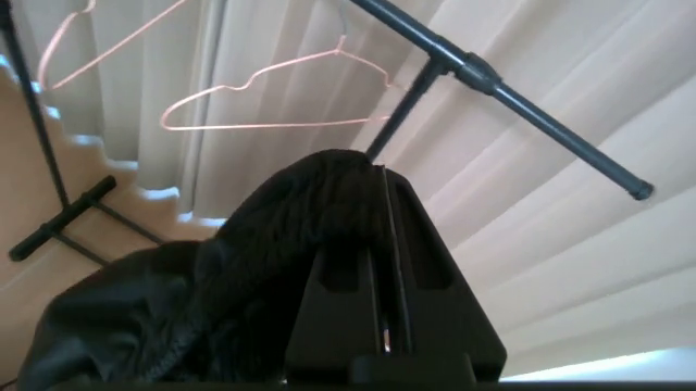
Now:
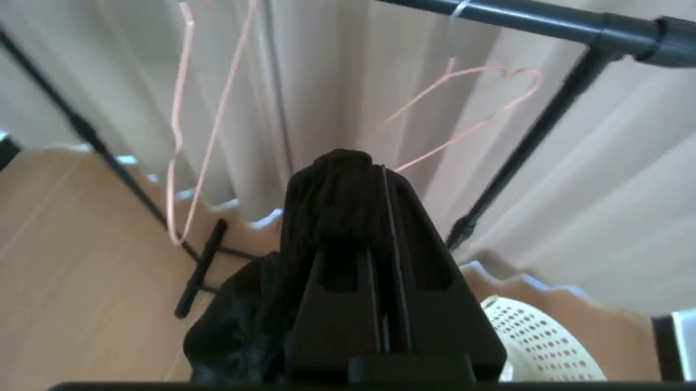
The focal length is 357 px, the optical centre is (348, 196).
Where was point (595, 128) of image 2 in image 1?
[457, 180]
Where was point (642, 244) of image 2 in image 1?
hidden
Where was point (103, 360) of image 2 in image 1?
out of view
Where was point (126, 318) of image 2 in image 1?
out of view
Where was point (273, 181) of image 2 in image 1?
[182, 155]
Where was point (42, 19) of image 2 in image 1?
out of view
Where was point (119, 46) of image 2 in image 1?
out of view
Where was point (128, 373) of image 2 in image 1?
out of view
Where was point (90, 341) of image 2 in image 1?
out of view
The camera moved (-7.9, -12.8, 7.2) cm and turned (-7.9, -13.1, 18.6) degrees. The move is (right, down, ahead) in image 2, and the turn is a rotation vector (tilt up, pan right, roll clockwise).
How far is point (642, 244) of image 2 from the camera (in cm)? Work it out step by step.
Same point in image 1: hidden, so can't triangulate
Depth by eye ≈ 100.0 cm
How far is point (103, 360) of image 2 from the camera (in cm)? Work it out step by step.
Same point in image 1: out of view, so can't triangulate
Depth by eye ≈ 123.0 cm
